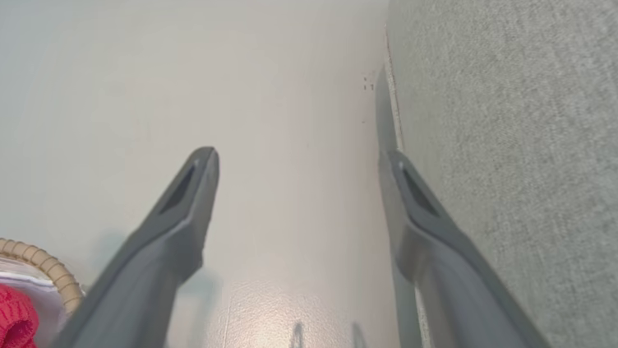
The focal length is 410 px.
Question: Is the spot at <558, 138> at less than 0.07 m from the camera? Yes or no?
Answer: no

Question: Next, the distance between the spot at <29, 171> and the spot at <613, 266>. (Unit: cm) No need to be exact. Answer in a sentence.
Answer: Between the spot at <29, 171> and the spot at <613, 266>, the distance is 51 cm.

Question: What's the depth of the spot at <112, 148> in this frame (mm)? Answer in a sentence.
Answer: The estimated depth of the spot at <112, 148> from the camera is 445 mm.

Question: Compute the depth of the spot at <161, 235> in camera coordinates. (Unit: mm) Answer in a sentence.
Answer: The distance from the camera to the spot at <161, 235> is 80 mm.

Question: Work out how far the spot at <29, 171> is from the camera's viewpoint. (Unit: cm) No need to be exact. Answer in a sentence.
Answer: The distance between the lens and the spot at <29, 171> is 43 cm.

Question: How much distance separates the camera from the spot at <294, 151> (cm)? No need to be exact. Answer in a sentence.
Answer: Seen from the camera, the spot at <294, 151> lies at a depth of 45 cm.

